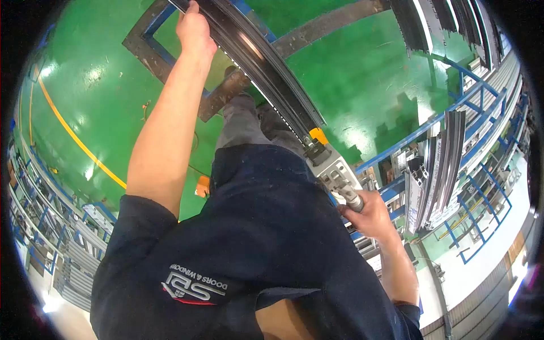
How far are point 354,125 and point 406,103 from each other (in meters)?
0.578

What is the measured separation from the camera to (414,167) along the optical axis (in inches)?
20.36

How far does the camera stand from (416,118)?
49.50 inches

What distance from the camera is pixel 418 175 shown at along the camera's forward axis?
508 mm

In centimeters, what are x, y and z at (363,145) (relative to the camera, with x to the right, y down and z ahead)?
(81.7, -25.4, 144.7)

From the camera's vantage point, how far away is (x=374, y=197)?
0.972 feet

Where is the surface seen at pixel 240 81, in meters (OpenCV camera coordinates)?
(-0.077, -0.203, 0.347)

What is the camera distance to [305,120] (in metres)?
0.395

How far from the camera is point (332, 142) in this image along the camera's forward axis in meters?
1.464

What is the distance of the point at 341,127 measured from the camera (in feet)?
4.341

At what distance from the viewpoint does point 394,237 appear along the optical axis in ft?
0.898

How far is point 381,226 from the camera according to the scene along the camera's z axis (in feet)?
0.914

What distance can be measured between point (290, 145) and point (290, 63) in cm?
69.5

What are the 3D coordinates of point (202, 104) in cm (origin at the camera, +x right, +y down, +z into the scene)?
(-17.4, -16.6, 37.3)

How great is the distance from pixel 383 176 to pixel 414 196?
1407 mm
